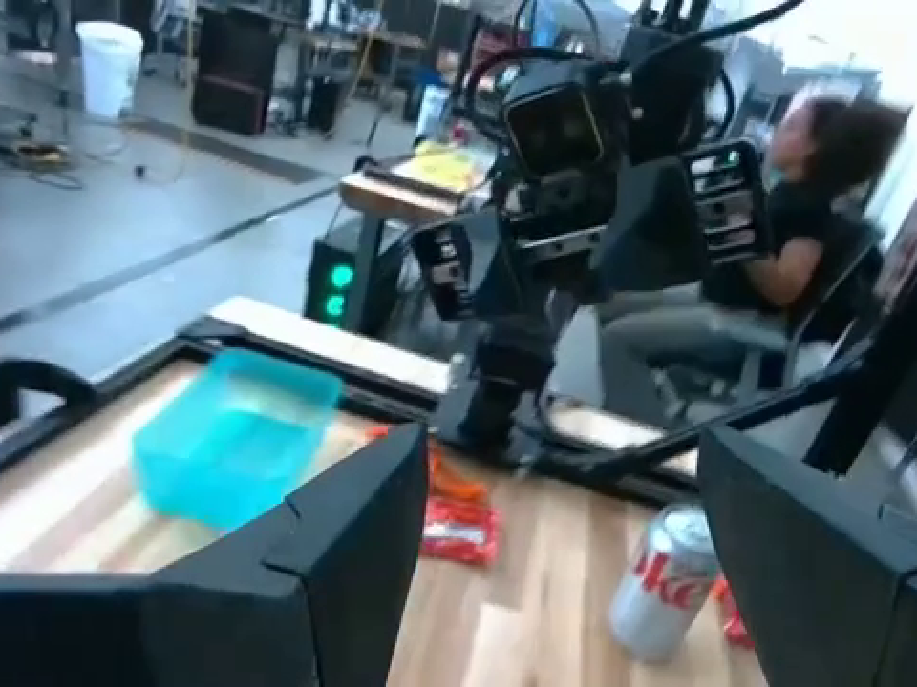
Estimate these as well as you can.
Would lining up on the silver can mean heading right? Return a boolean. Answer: true
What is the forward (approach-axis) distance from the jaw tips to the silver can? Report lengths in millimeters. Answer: Projected onto the approach axis, the distance from the fingertips to the silver can comes to 294 millimetres.
